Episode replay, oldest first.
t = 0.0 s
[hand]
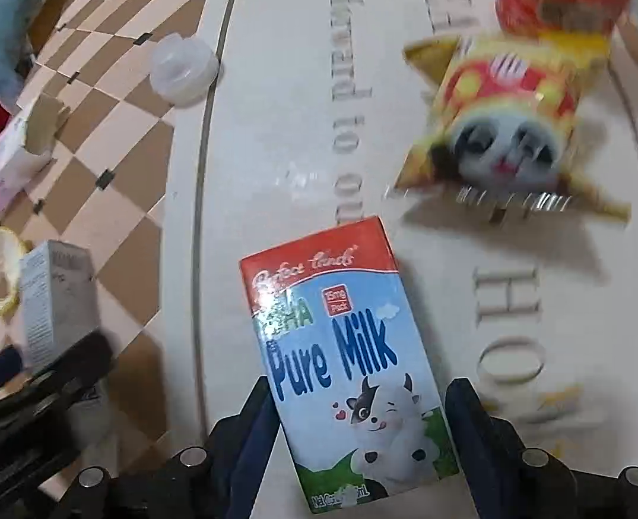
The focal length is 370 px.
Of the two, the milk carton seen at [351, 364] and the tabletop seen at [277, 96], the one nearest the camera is the milk carton.
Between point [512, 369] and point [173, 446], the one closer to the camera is point [512, 369].
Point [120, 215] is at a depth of 0.209 m.
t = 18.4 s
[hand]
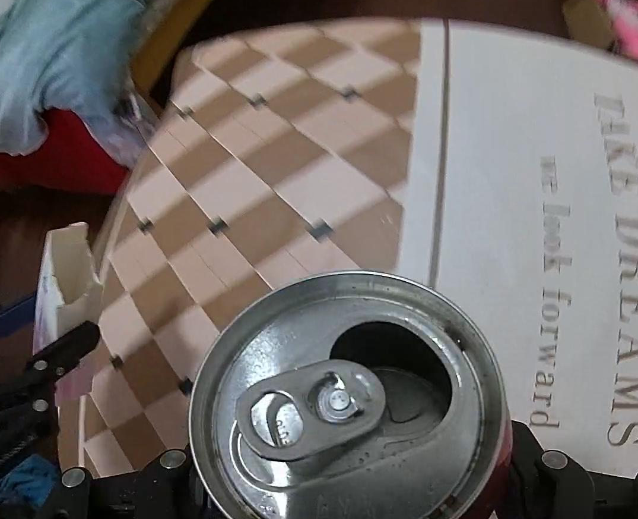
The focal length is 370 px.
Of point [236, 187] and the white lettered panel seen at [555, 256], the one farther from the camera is point [236, 187].
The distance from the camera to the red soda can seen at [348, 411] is 0.069 m.
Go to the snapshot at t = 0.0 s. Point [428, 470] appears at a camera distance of 0.090 m.
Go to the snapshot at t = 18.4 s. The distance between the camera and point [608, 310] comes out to 0.167 m.
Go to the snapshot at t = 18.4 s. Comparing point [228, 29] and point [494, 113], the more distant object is point [228, 29].
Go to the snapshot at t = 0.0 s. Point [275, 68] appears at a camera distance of 0.198 m.
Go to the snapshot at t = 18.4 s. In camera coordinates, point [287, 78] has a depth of 0.296 m.
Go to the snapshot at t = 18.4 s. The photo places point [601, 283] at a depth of 0.173 m.
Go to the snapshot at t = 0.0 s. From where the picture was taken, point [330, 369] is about 0.103 m away.
